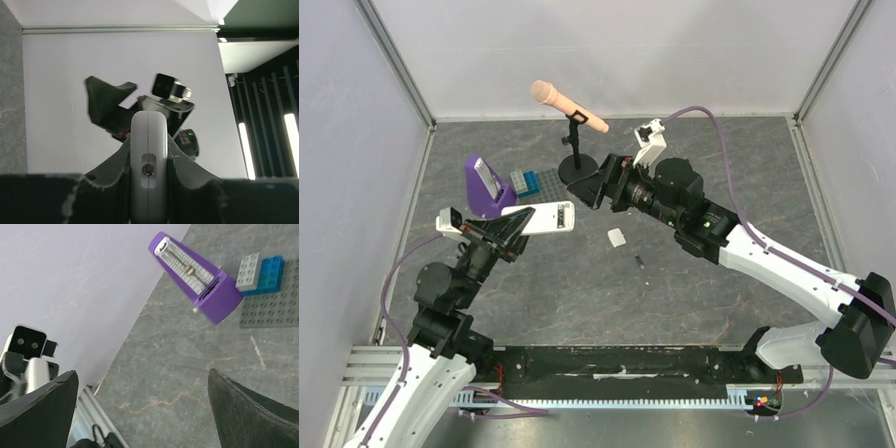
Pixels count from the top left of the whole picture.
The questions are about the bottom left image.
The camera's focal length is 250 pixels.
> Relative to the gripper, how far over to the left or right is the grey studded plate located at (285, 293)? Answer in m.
Right by 0.244m
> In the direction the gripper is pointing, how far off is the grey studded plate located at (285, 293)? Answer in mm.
259mm
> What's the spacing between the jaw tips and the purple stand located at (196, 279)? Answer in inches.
14.0in
